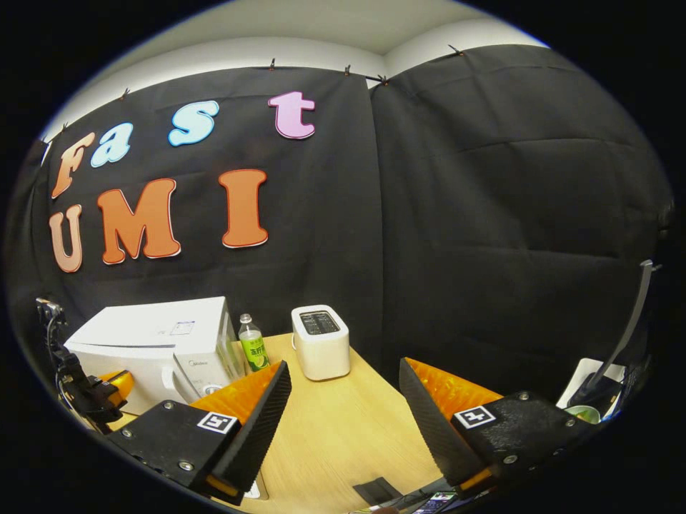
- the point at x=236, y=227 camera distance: 75 cm.
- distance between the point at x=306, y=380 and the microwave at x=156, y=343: 40 cm.
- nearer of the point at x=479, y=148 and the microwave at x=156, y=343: The microwave at x=156, y=343.
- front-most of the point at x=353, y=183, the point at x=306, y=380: The point at x=306, y=380.
